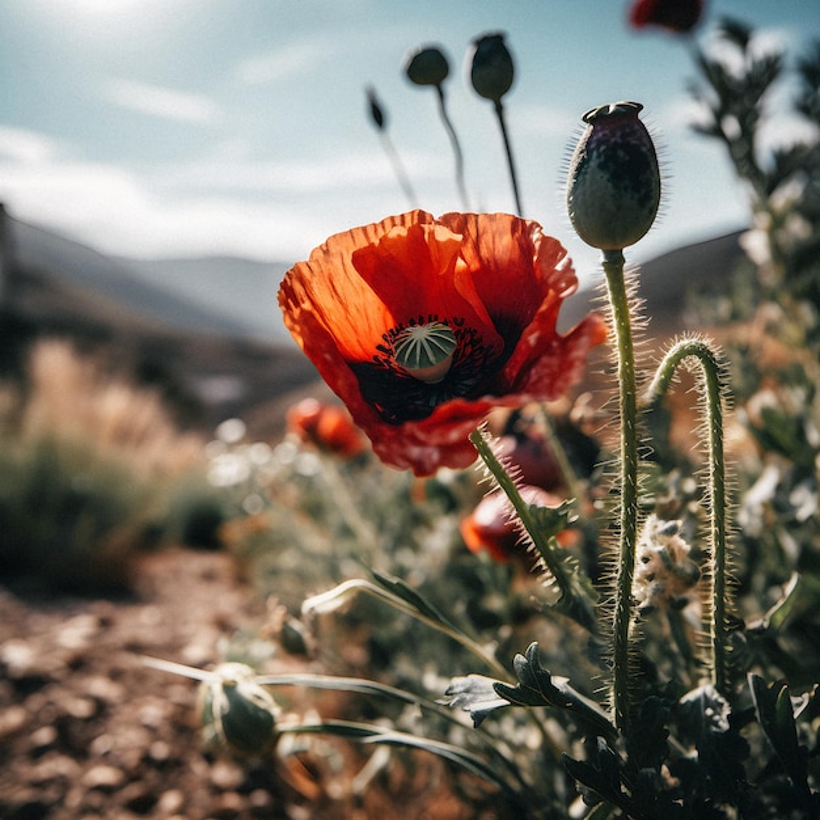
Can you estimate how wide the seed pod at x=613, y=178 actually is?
1.9 centimetres
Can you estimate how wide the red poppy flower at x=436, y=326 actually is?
7.8 centimetres
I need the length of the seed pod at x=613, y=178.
3.1 centimetres
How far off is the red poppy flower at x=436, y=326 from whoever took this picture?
27.2 centimetres
